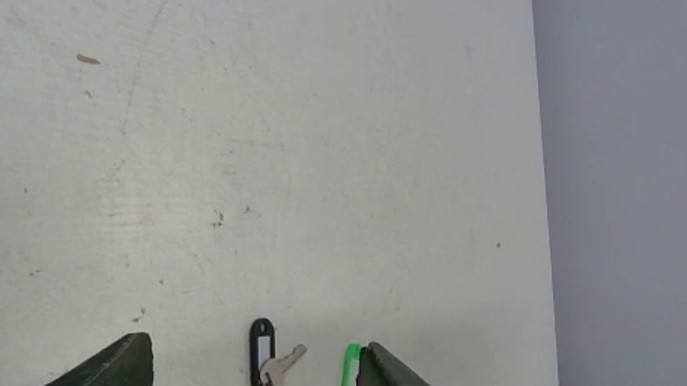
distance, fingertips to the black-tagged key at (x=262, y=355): 23 centimeters.
